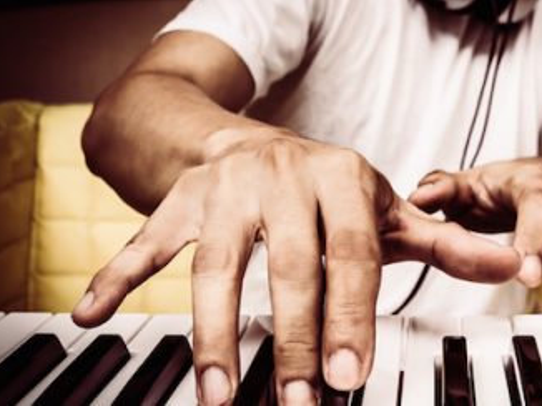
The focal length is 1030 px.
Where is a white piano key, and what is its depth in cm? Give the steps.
Position in the image: (62, 330)
Opposite edges: (37, 328), (83, 333)
Size in the image = sqrt((83 - 37)^2 + (333 - 328)^2) = 46 px
Actual size ≈ 2.3 cm
Depth = focal length * actual size / size in the image = 1030 * 2.3 / 46 = 51.5 cm
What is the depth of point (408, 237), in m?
0.50
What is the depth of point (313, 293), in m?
0.44
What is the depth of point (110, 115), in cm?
61.0
